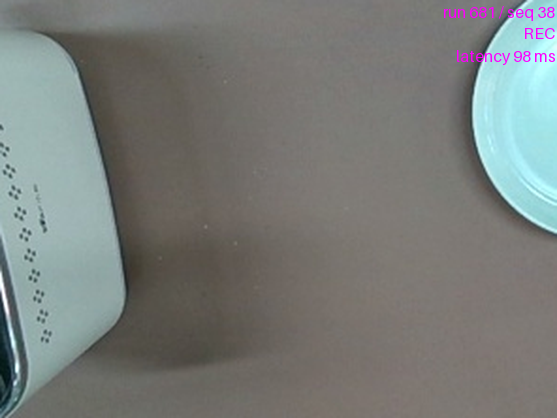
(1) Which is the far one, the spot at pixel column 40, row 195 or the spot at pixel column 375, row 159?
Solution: spot at pixel column 375, row 159
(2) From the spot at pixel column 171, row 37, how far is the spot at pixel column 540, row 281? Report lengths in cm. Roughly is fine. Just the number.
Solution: 35
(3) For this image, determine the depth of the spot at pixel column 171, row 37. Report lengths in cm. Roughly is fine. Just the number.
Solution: 58
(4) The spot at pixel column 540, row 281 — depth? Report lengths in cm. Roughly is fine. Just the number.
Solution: 57
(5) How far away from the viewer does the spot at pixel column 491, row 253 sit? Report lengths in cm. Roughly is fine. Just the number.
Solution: 57
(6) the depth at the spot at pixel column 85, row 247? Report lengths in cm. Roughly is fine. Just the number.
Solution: 55
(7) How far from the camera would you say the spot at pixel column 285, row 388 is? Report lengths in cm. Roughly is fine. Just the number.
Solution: 62
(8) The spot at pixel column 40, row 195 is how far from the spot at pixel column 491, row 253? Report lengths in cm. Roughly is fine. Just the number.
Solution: 33
